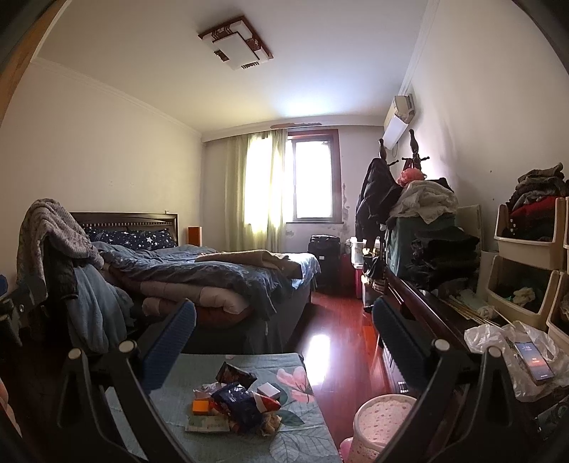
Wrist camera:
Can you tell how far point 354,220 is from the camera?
Around 3.22m.
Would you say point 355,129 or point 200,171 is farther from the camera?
Point 200,171.
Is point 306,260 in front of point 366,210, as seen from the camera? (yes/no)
No.
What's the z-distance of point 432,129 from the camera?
Around 1.49m.
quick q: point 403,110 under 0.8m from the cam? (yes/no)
No.
